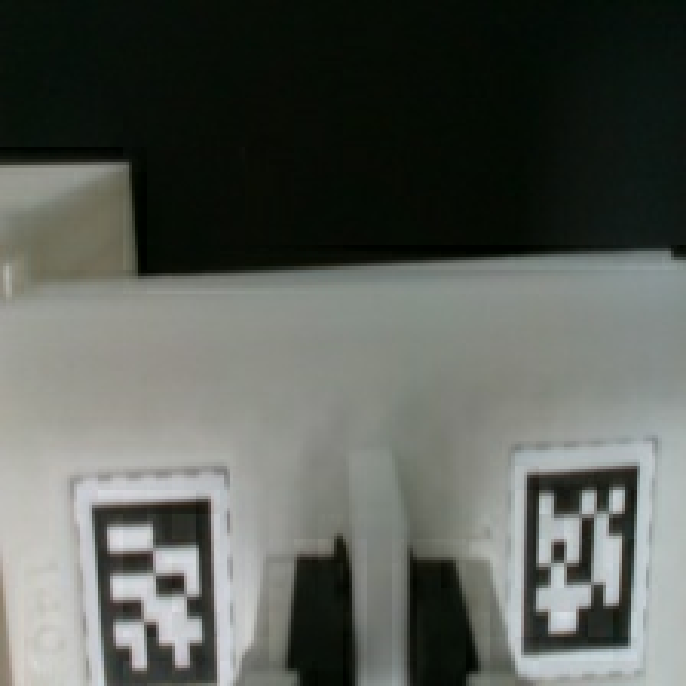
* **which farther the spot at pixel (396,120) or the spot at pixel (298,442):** the spot at pixel (396,120)
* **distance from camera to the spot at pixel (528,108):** 13 cm
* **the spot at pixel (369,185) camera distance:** 13 cm
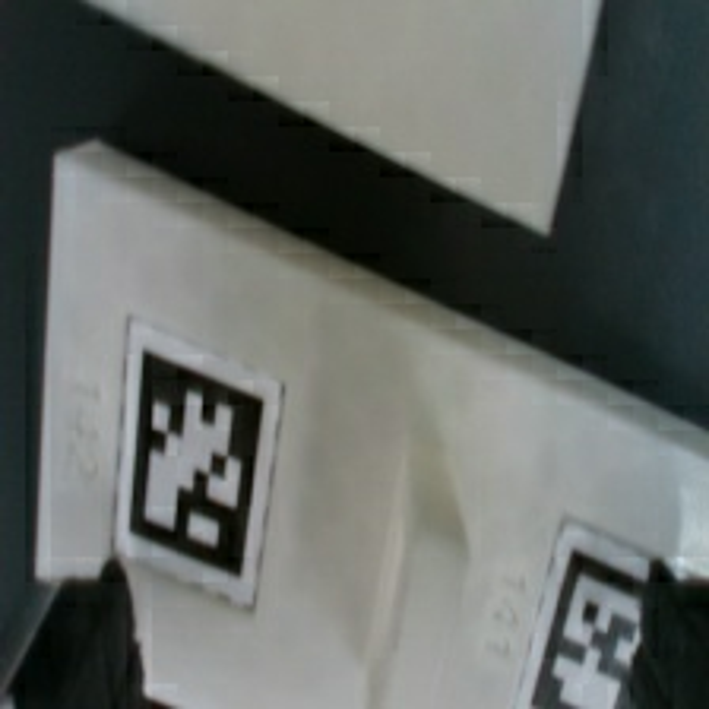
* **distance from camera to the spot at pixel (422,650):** 7 cm
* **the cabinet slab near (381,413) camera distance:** 8 cm
